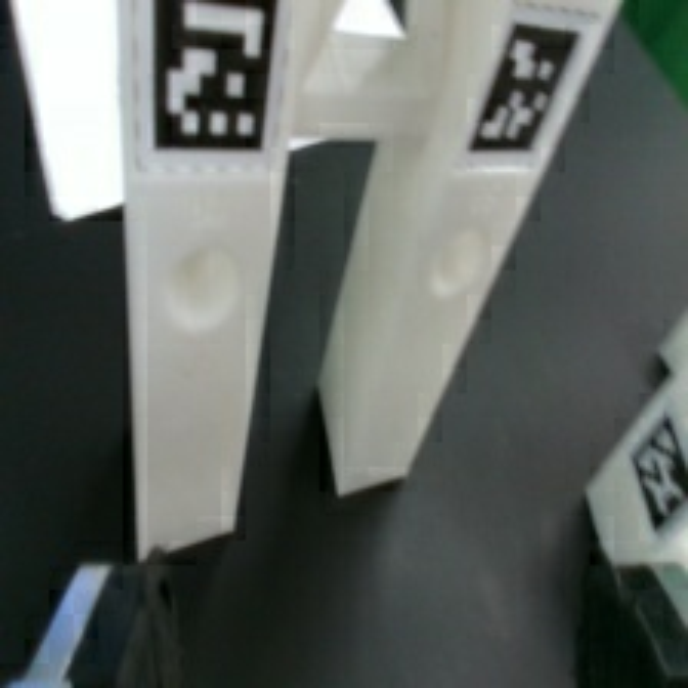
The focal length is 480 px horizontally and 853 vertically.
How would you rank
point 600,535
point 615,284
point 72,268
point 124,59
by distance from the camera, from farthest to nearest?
1. point 615,284
2. point 600,535
3. point 72,268
4. point 124,59

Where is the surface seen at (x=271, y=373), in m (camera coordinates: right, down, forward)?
(-0.031, 0.008, 0.197)

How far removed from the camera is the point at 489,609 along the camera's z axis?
0.618ft

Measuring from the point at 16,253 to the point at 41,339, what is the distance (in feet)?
0.08

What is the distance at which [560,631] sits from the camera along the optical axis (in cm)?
19.4

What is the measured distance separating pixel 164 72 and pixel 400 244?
71mm

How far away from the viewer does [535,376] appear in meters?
0.24

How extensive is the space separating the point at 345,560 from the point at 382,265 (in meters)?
0.07

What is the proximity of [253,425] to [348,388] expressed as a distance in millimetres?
40

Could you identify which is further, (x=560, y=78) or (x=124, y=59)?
(x=560, y=78)

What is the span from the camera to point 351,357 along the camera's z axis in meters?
0.17

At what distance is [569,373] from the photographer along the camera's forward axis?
0.25 meters

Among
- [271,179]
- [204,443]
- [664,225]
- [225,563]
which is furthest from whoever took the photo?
[664,225]

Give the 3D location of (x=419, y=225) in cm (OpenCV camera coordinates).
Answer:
(1.9, -1.7, 12.8)

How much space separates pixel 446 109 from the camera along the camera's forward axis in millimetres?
114

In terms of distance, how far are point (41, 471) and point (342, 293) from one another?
0.10 metres

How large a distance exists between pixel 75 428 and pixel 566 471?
204 millimetres

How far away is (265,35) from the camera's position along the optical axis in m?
0.08

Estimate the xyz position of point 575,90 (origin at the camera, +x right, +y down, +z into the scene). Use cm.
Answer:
(5.5, -3.4, 11.8)

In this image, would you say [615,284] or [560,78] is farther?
[615,284]

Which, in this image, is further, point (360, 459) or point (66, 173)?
point (66, 173)

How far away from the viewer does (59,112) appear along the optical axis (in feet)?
0.70

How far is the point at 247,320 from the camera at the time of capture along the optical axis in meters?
0.12
